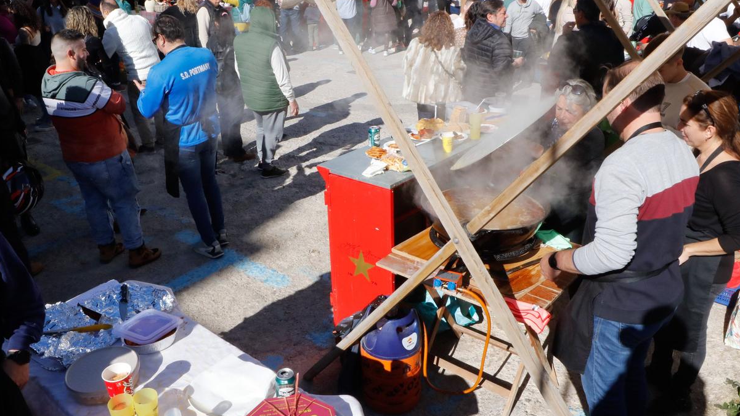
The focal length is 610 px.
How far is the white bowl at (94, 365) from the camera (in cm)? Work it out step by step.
Endpoints: (64, 374), (138, 374)
Actual span ≈ 31.2 cm
Apparent span = 138 - 64 = 74 px
Depth = focal length * actual span / apparent span = 610 * 31.2 / 74 = 257.2 cm
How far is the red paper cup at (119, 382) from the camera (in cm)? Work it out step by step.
Endpoints: (113, 362), (113, 397)
Actual span ≈ 14.0 cm
Apparent span = 397 - 362 = 35 px
Depth = focal length * actual span / apparent span = 610 * 14.0 / 35 = 244.0 cm
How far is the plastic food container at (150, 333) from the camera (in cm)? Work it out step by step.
Endpoints: (117, 329), (179, 329)
Actual span ≈ 28.7 cm
Apparent span = 179 - 117 = 62 px
Depth = focal length * actual span / apparent span = 610 * 28.7 / 62 = 282.4 cm
